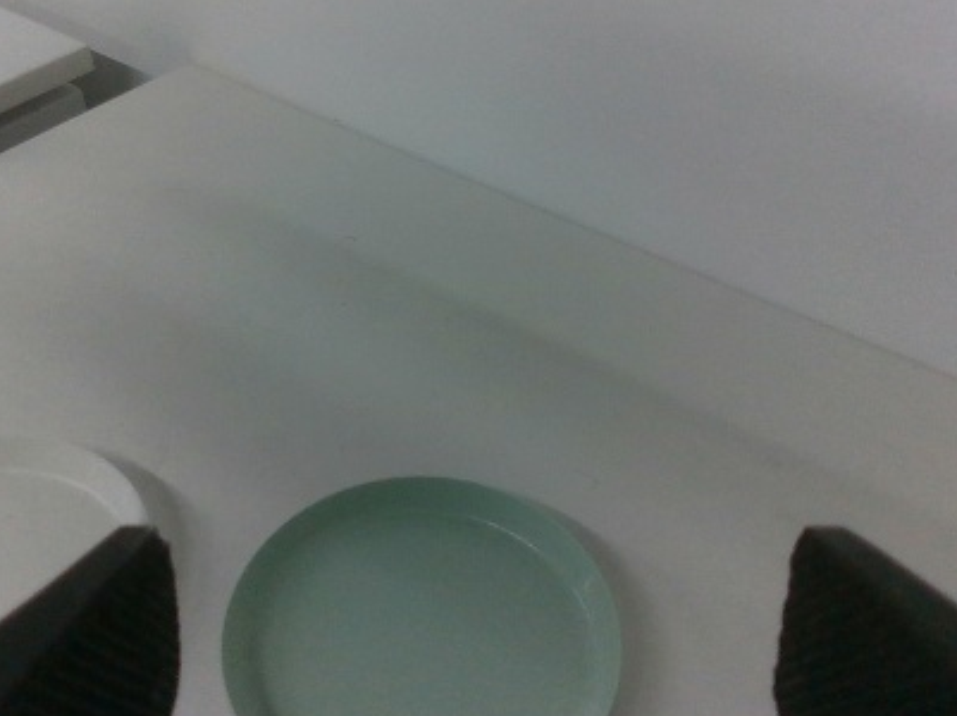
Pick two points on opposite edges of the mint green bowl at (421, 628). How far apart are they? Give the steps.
Real size ~ 18.5 cm
Edges: (230, 608), (614, 608)
Size in the image = 614 - 230 = 384 px
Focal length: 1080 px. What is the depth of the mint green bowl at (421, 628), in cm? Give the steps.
Distance from the camera = focal length * real size / size in the image = 1080 * 18.5 / 384 = 52.0 cm
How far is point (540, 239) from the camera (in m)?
0.779
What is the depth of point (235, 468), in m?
0.597
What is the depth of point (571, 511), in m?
0.589
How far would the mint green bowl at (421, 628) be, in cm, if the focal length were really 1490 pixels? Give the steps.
Distance from the camera = focal length * real size / size in the image = 1490 * 18.5 / 384 = 71.8 cm
